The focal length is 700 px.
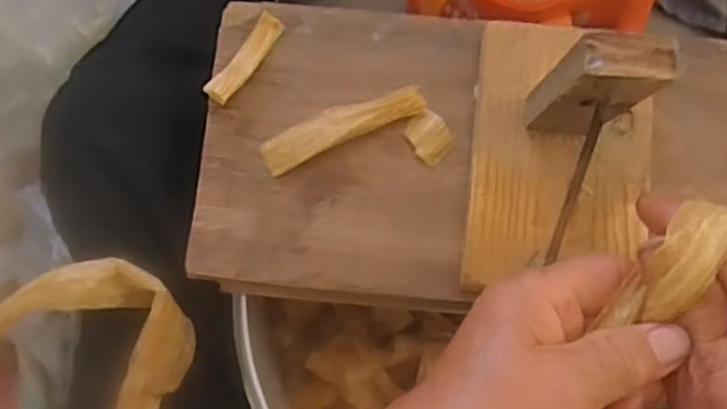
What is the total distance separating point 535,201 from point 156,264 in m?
0.201

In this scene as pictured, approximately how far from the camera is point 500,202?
0.348 m

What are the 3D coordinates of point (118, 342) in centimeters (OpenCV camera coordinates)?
(-13.4, 7.5, 37.9)

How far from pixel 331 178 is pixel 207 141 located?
0.070 m

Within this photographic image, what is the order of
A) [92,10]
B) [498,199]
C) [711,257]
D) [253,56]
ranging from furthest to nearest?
[92,10] > [253,56] > [498,199] > [711,257]

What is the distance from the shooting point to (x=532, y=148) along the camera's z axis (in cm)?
35.3

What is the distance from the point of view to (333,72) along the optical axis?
38.6 centimetres

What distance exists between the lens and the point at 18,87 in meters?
0.424

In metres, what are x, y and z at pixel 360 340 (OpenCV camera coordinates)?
(-0.002, 0.081, 0.415)

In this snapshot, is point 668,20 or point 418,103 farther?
point 668,20

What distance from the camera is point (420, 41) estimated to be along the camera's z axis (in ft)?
1.282

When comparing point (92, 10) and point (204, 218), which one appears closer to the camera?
point (204, 218)

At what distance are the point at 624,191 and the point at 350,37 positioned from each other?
6.58 inches

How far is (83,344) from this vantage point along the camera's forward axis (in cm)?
37.4

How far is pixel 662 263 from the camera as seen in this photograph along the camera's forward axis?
0.244 metres

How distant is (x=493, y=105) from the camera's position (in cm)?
36.0

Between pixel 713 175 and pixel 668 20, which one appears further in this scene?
pixel 668 20

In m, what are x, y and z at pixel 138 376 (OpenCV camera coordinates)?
(-0.116, 0.089, 0.358)

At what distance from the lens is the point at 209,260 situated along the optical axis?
0.357 metres

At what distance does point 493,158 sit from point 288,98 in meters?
0.116

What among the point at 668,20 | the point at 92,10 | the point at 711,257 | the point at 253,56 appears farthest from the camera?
the point at 668,20

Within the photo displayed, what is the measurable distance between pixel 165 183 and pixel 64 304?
80mm

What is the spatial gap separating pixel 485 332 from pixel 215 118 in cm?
20.6
